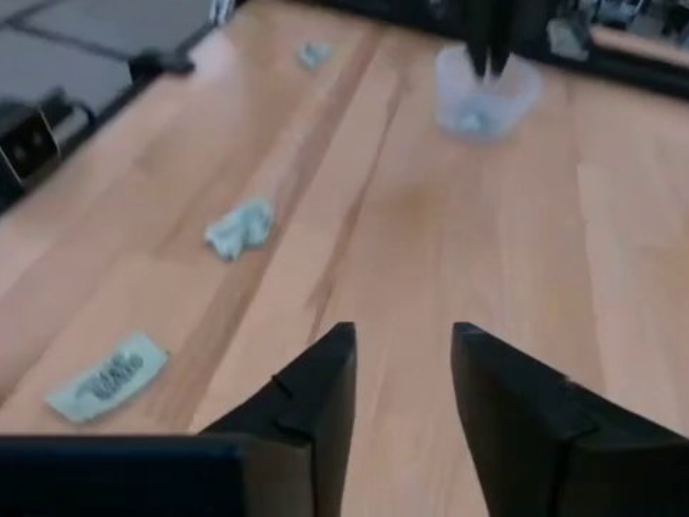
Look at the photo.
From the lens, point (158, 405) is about 24.9cm away.
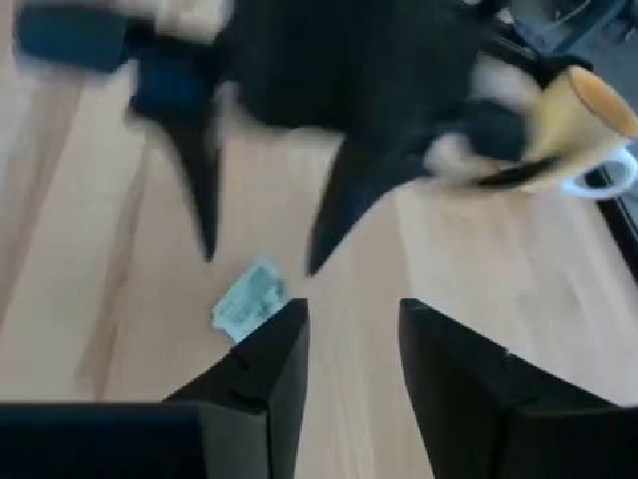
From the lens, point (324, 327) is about 25.8cm away.
